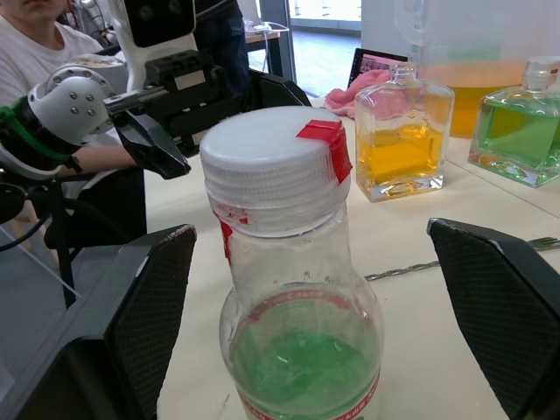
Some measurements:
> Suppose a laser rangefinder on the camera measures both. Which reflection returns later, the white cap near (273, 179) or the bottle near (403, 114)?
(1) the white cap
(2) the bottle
2
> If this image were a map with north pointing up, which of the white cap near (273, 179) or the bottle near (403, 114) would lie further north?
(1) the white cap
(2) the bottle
2
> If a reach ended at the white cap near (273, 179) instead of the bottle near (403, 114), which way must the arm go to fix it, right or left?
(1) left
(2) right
2
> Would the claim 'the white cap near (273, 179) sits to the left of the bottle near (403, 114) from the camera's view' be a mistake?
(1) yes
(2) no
2
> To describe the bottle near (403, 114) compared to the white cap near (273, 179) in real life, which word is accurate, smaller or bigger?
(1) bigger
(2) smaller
1
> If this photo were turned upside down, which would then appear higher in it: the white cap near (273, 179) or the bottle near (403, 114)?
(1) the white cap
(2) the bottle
1
